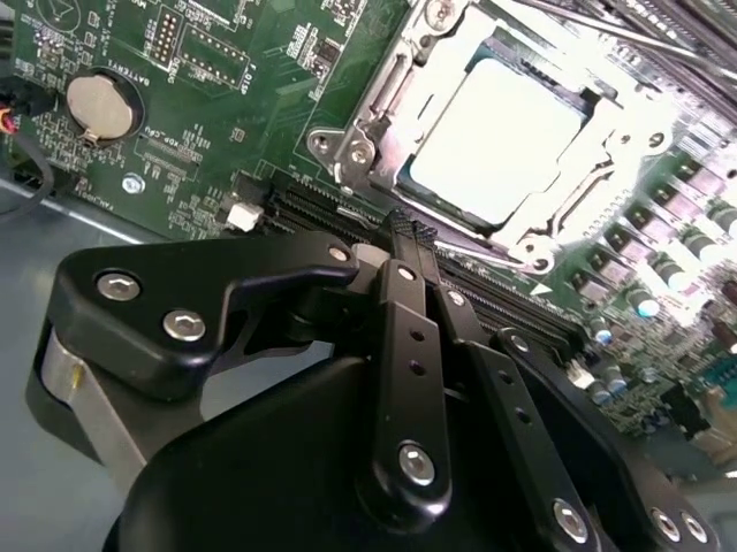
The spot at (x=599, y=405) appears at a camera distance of 0.219 meters.
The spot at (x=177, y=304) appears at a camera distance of 0.075 meters.
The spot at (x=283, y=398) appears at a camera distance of 0.073 meters.
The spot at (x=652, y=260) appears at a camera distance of 0.172 meters.
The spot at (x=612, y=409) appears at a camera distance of 0.220 meters.
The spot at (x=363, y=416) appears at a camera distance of 0.073 meters.
